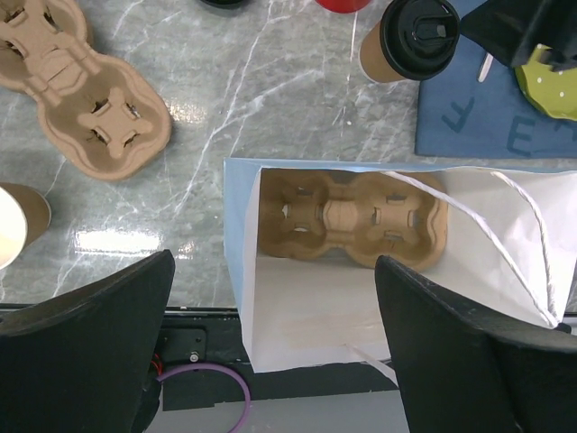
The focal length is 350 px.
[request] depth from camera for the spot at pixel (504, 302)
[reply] It's 27.3 centimetres away.
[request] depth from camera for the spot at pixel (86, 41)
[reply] It's 32.3 centimetres away.
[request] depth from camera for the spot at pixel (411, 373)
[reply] It's 10.5 centimetres away.
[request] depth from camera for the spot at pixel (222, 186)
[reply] It's 43.2 centimetres away.
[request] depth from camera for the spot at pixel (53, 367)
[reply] It's 7.4 centimetres away.
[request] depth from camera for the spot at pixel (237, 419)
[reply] It's 48.0 centimetres away.
